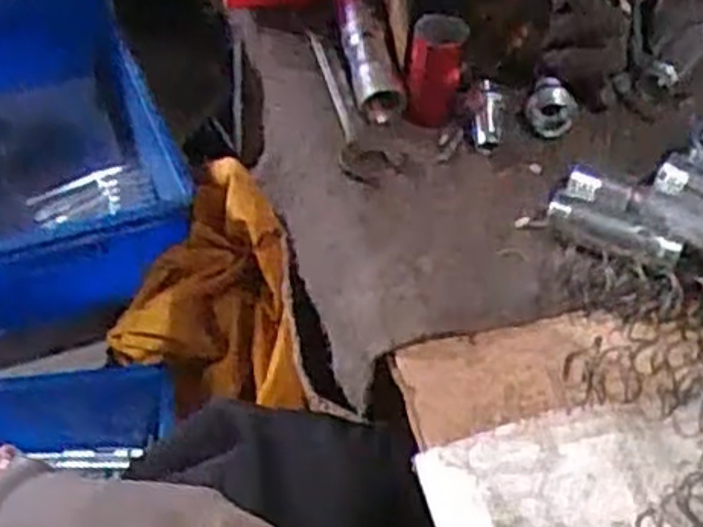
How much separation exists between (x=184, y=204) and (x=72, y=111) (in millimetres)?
237

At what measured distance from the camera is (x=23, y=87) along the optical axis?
1.17 meters

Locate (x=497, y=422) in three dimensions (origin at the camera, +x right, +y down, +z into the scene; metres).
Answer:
(0.068, 0.075, 0.468)

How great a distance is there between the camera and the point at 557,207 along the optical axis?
1.742 ft

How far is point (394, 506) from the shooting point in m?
0.57

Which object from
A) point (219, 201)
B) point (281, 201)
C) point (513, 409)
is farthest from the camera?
point (219, 201)

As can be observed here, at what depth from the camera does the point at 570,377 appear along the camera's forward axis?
1.581 feet

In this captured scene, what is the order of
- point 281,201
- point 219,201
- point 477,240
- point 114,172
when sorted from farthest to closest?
point 114,172
point 219,201
point 281,201
point 477,240

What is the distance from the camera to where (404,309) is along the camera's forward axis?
19.69 inches

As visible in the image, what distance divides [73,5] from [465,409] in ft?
2.81

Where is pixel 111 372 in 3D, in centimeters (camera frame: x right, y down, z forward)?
(-24.4, 11.1, 100.5)

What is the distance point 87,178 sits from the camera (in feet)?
3.63

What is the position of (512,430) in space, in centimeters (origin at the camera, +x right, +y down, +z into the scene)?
(7.4, 7.7, 45.7)

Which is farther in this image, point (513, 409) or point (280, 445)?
point (280, 445)

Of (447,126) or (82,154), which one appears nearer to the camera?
(447,126)

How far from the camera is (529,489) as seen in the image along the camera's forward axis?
44.2 centimetres

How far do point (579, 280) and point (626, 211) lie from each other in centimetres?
4.6

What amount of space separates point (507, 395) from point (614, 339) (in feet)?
0.21

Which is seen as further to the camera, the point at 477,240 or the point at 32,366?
the point at 32,366

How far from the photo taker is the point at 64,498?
0.40 m

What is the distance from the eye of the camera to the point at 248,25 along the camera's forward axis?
659 millimetres

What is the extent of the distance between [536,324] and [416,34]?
17.9 centimetres

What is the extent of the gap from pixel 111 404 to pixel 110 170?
26.6 cm
